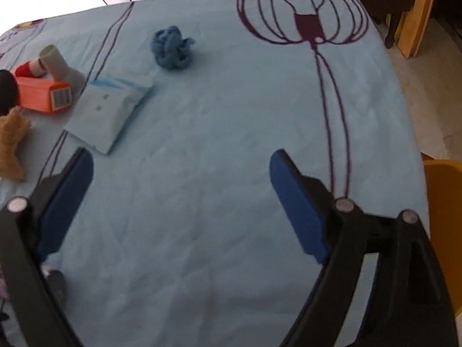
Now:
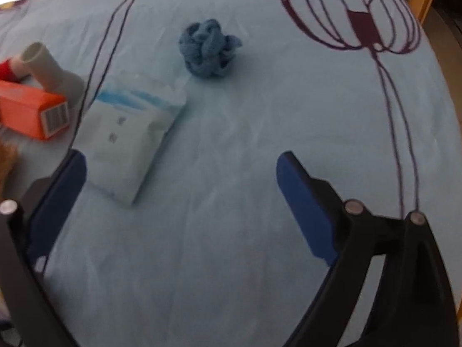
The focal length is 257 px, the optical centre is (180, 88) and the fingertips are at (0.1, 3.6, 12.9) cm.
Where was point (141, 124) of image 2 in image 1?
[119, 98]
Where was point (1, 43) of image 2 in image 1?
[21, 53]
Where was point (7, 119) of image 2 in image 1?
[24, 101]
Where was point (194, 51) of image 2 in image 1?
[158, 48]
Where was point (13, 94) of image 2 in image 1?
[31, 83]
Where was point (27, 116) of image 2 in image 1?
[40, 96]
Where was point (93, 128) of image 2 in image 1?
[86, 103]
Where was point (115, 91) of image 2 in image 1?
[104, 79]
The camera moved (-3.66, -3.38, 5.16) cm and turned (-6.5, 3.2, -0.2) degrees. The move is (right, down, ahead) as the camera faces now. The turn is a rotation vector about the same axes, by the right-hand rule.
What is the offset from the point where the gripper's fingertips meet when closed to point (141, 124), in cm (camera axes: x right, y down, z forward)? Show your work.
In image 1: (119, 98)
Lens distortion: small
With the camera's turn undone = (119, 98) rotated by (6.5, -3.2, 0.2) degrees = (103, 68)
Disparity in y = 68 - 124 = -56 px
Pixels from centre = 68 - 88 = -20 px
Depth = (focal length × move down - pixels from centre × move ahead) / disparity = (257 × (-3.38) - (-20) × 5.16) / (-56) = (-868.66 - (-103.2)) / (-56) = -765.46 / (-56) = 13.7 cm
Right of the camera = (x - centre x) × depth / focal length = (141 - 180) × 13.7 / 257 = -2.1 cm
Down from the camera = (y - centre y) × depth / focal length = (124 - 88) × 13.7 / 257 = 1.9 cm
Offset = (right, down, depth) - fingertips = (-2.1, 1.9, 13.7) - (0.1, 3.6, 12.9) = (-2.2, -1.7, 0.8) cm
Between the fingers? maybe
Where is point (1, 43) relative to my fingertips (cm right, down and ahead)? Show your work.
In image 1: (21, 53)
Lens distortion: too large to triangulate
Depth by eye ≈ 24.4 cm
Right of the camera ≈ -20.9 cm
Down from the camera ≈ -5.3 cm
Offset = (right, down, depth) - fingertips = (-20.9, -5.3, 24.4) - (0.1, 3.6, 12.9) = (-21.0, -8.9, 11.5) cm
Between the fingers? no
